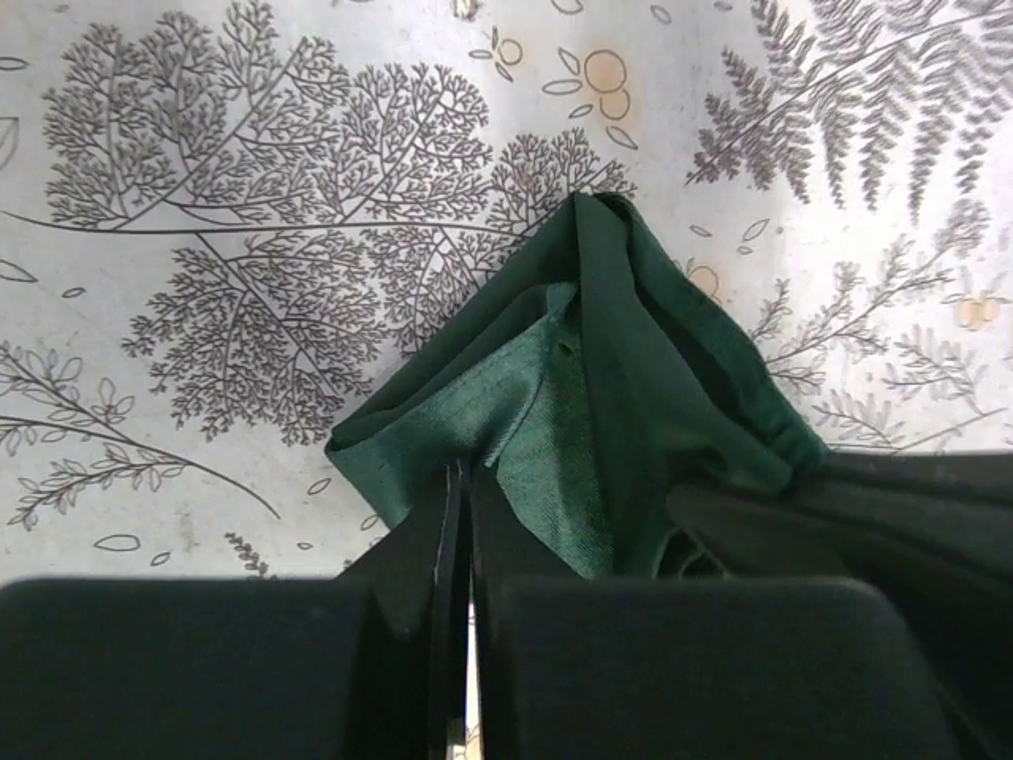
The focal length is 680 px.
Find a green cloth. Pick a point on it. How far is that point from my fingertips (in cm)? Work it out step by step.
Where the fingertips would meet: pixel (466, 473), depth ≈ 14.9 cm
Green cloth: pixel (588, 380), depth ≈ 15.7 cm
Ahead = object depth − fingertip depth = 15.7 − 14.9 = 0.8 cm
Right of the fingertips ≈ 2.8 cm
Down from the fingertips ≈ -2.0 cm
Total distance = √(ahead² + right² + down²) = √(0.8² + 2.8² + (-2.0)²) = 3.5 cm
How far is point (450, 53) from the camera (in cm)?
14.8
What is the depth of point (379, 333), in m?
0.155
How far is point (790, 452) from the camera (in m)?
0.122
